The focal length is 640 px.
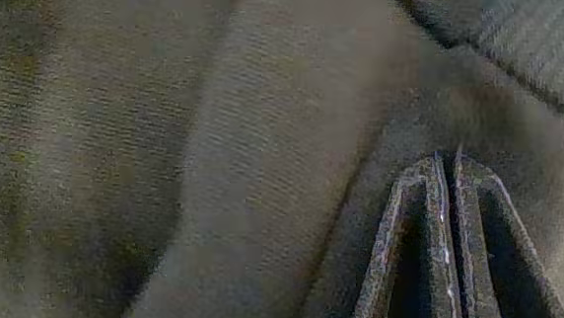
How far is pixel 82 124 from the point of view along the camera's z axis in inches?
5.23

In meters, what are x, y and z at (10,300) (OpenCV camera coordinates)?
(-0.049, 0.026, 0.125)

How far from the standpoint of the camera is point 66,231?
0.427 feet

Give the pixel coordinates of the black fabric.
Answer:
(248, 162)

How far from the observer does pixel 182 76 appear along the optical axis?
0.133 metres

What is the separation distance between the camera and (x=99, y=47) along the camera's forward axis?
13.4 cm

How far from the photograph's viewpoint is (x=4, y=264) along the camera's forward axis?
4.94 inches

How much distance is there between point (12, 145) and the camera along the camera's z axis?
0.423ft

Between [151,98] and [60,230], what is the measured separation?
0.031 metres

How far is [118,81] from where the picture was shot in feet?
0.437

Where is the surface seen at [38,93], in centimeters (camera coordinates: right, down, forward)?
(-4.5, -1.2, 13.2)

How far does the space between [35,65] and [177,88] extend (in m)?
0.026

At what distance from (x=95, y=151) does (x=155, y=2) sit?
3.2 centimetres

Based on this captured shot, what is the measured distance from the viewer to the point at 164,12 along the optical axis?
0.135m
